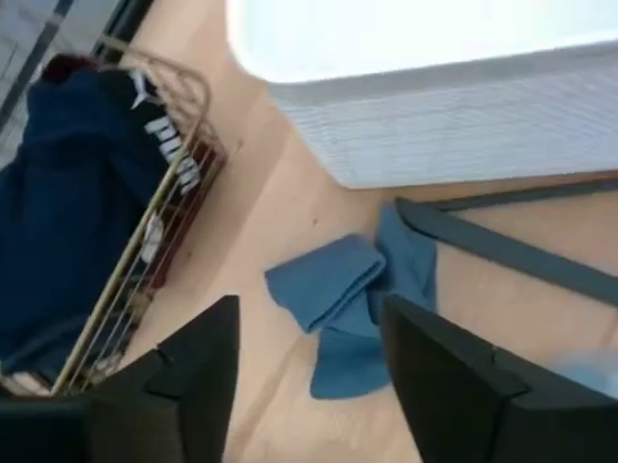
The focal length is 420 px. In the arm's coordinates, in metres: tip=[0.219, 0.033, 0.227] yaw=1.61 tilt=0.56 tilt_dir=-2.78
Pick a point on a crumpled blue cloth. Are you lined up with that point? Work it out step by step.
Crumpled blue cloth: at (349, 302)
Going straight down, the gripper lands at: (337, 309)
Error right in the image: about 0.008 m
Error up in the image: about 0.006 m
Image right, in the arm's axes = (cos(yaw), sin(yaw)) = (cos(1.61), sin(1.61)) = (-0.039, 0.999)
Image up, in the arm's axes = (-sin(yaw), cos(yaw)) = (-0.999, -0.039)
Move = error right * image right + error up * image up = 0.008 * (-0.039, 0.999) + 0.006 * (-0.999, -0.039) = (-0.006, 0.008) m
Goal = tip + move = (0.219, 0.033) + (-0.006, 0.008) = (0.213, 0.041) m
Distance to move = sqrt((-0.006)^2 + 0.008^2) = 0.010 m
Lined up (within 0.02 m)? 0.010 < 0.02, so yes
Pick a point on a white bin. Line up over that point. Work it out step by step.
White bin: at (471, 90)
Going straight down, the gripper lands at: (337, 309)
Error right in the image: about 0.059 m
Error up in the image: about 0.083 m
Image right, in the arm's axes = (cos(yaw), sin(yaw)) = (cos(1.61), sin(1.61)) = (-0.039, 0.999)
Image up, in the arm's axes = (-sin(yaw), cos(yaw)) = (-0.999, -0.039)
Move = error right * image right + error up * image up = 0.059 * (-0.039, 0.999) + 0.083 * (-0.999, -0.039) = (-0.085, 0.056) m
Goal = tip + move = (0.219, 0.033) + (-0.085, 0.056) = (0.134, 0.089) m
Distance to move = sqrt((-0.085)^2 + 0.056^2) = 0.102 m
Lined up before moving (within 0.02 m)? 0.102 >= 0.02, so no
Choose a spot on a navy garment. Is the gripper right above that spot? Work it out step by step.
Navy garment: at (34, 245)
Going straight down, the gripper lands at: (337, 309)
Error right in the image: about -0.202 m
Error up in the image: about 0.045 m
Image right, in the arm's axes = (cos(yaw), sin(yaw)) = (cos(1.61), sin(1.61)) = (-0.039, 0.999)
Image up, in the arm's axes = (-sin(yaw), cos(yaw)) = (-0.999, -0.039)
Move = error right * image right + error up * image up = -0.202 * (-0.039, 0.999) + 0.045 * (-0.999, -0.039) = (-0.037, -0.204) m
Goal = tip + move = (0.219, 0.033) + (-0.037, -0.204) = (0.182, -0.171) m
Distance to move = sqrt((-0.037)^2 + (-0.204)^2) = 0.207 m
Lined up (within 0.02 m)? 0.207 >= 0.02, so no
